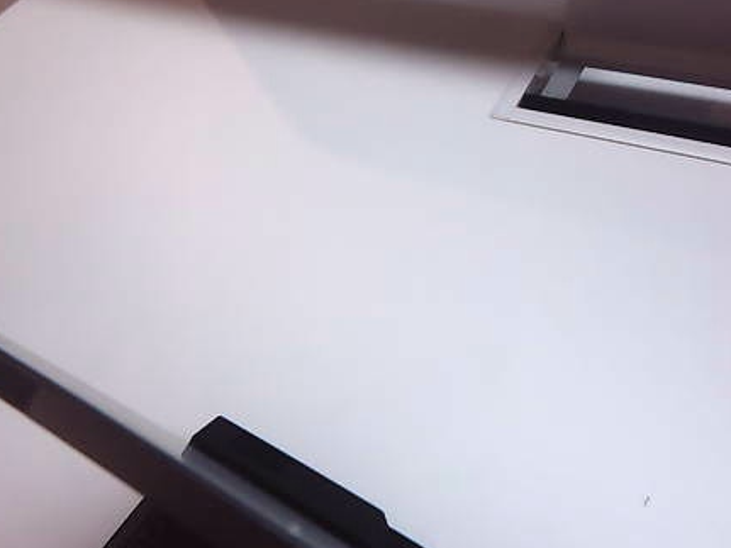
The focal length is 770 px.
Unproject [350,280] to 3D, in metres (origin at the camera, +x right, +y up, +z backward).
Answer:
(-0.009, -0.004, -0.458)

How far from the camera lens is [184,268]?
485 millimetres

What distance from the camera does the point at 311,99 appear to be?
0.584 meters

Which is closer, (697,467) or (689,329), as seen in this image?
(697,467)

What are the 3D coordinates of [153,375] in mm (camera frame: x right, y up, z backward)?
(-120, -58, -433)

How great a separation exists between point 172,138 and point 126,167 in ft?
0.136

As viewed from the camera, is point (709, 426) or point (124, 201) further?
point (124, 201)

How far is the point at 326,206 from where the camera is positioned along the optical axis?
0.504m

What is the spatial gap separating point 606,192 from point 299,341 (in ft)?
0.680

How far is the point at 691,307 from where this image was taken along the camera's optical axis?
41.0 cm

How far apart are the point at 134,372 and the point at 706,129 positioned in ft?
1.252

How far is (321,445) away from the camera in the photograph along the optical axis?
38.8 cm

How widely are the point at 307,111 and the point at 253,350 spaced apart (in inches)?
8.58

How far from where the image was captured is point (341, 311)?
444 mm

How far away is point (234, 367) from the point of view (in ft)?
1.405

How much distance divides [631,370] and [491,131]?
0.205m

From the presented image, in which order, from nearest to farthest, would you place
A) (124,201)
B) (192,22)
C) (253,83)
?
(124,201) < (253,83) < (192,22)

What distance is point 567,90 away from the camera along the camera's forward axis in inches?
21.43

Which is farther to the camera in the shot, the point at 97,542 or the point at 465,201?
the point at 465,201

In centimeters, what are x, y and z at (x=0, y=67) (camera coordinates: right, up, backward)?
(-32.8, 18.6, -68.6)

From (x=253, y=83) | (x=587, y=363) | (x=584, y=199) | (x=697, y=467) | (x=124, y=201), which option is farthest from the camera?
(x=253, y=83)

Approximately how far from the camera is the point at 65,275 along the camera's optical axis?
1.633 ft

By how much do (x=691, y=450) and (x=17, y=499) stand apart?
0.331 m
